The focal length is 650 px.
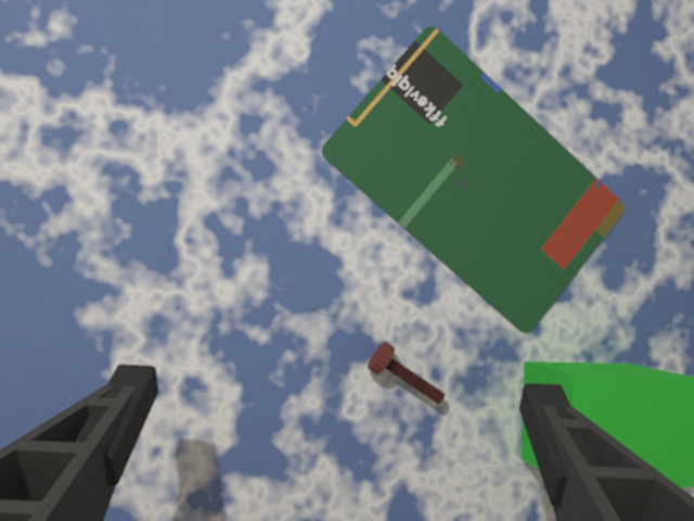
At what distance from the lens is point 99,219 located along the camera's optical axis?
0.595 ft

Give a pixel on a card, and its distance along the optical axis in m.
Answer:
[474, 179], 0.200 m

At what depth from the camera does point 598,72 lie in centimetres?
20.9

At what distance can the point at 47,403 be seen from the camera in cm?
17.7

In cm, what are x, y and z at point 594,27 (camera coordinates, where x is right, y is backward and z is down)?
(8.0, -20.9, -7.5)

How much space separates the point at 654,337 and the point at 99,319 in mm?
171

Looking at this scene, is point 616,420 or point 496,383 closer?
point 616,420

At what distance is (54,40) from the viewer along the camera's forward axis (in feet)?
0.59

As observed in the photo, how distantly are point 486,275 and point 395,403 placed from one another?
48mm

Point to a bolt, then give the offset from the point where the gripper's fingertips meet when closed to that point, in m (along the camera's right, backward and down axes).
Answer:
(402, 371), offset (0.018, -0.034, 0.002)

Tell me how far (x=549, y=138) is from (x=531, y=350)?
67 mm

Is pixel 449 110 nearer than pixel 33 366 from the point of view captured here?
No

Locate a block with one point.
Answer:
(629, 409)

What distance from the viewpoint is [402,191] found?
19.6cm

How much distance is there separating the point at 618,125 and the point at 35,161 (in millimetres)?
177

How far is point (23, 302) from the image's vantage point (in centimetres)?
17.7

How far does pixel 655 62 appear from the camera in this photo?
21.2 centimetres

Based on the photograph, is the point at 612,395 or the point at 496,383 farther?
the point at 496,383

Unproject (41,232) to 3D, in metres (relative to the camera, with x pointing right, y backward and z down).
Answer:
(-0.084, -0.179, -0.008)

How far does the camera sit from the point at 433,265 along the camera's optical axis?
197 mm
